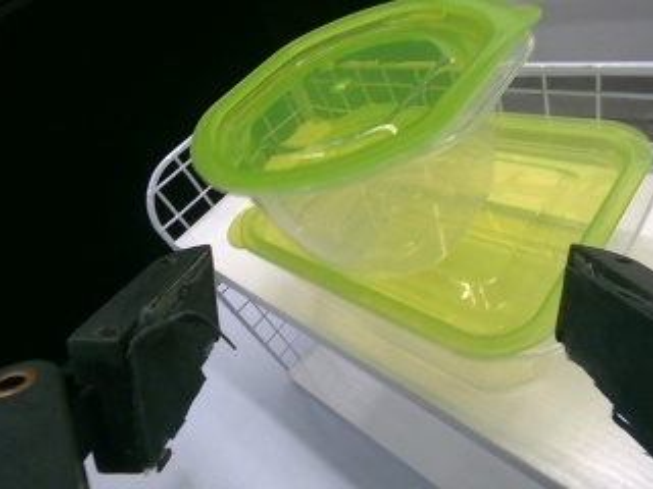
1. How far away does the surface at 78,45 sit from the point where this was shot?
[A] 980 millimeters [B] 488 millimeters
[A]
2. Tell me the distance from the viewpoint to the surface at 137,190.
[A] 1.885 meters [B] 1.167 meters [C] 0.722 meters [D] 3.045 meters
[B]
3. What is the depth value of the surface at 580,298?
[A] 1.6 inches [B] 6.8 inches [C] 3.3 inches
[C]
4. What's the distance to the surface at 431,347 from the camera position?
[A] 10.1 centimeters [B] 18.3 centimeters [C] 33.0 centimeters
[B]
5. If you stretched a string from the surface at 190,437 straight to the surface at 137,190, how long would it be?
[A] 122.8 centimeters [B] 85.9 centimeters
[B]
